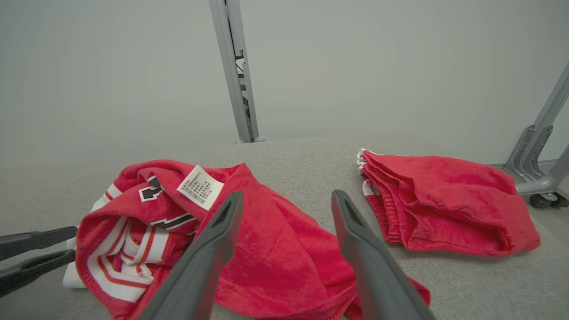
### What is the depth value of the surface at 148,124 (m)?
0.705 m

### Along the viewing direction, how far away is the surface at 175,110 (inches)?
26.9 in

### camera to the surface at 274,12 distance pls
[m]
0.558 m

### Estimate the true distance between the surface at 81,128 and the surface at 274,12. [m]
0.712 m

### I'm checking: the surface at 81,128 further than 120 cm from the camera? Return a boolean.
False

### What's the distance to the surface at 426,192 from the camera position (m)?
0.196 m

